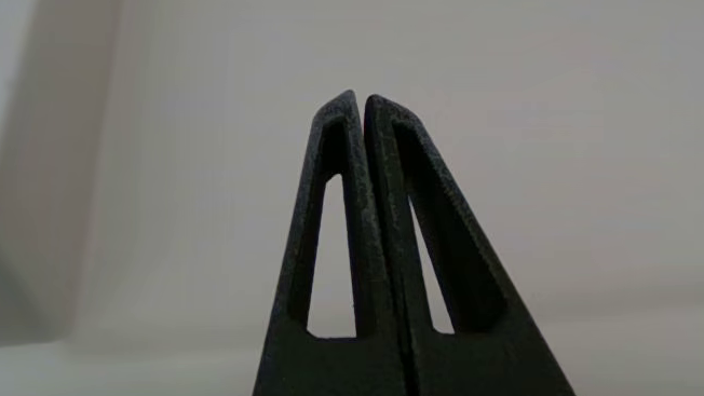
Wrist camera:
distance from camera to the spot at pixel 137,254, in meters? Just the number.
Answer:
0.217
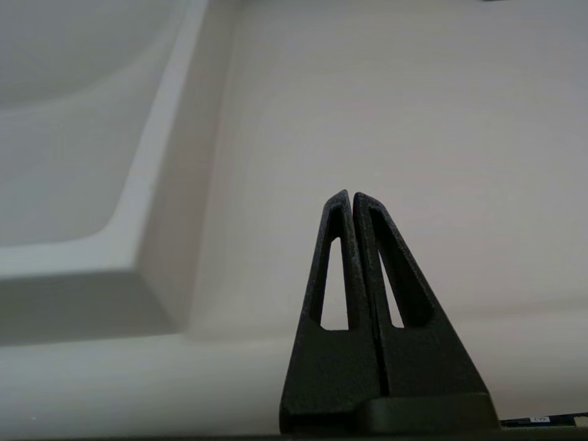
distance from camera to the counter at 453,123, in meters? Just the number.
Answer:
0.274
